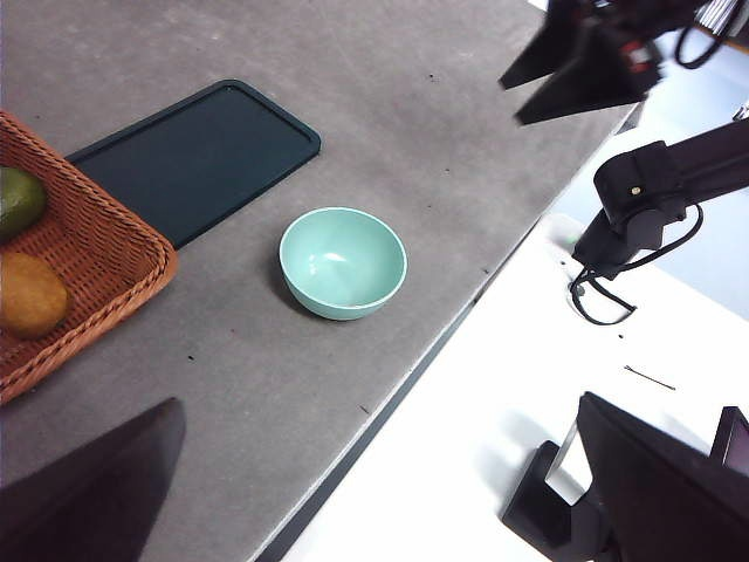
### is the wicker basket at pixel (x=112, y=262) left of the jaws
Answer yes or no.
Yes

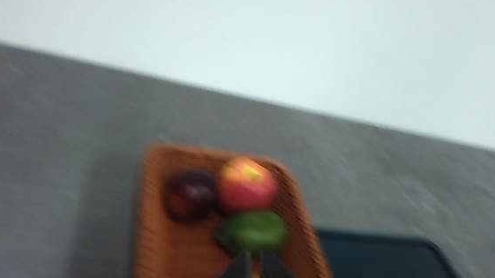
### is the wicker basket at pixel (x=180, y=259) left of the jaws
Answer yes or no.
Yes

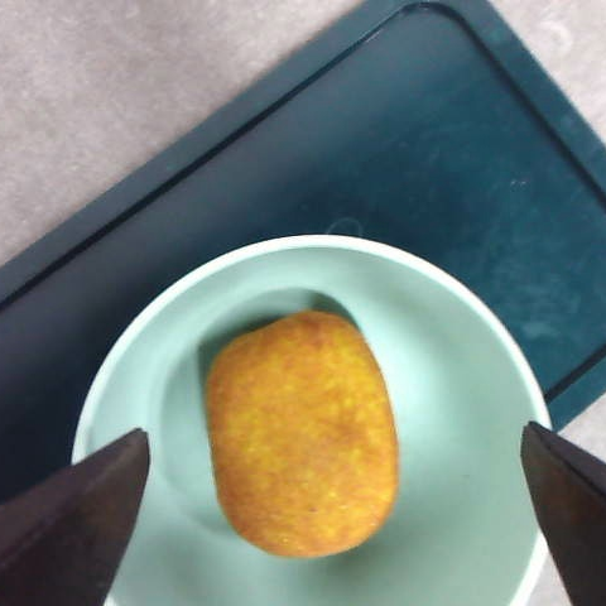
### is the mint-green bowl at pixel (x=458, y=542) left of the jaws
Answer yes or no.
No

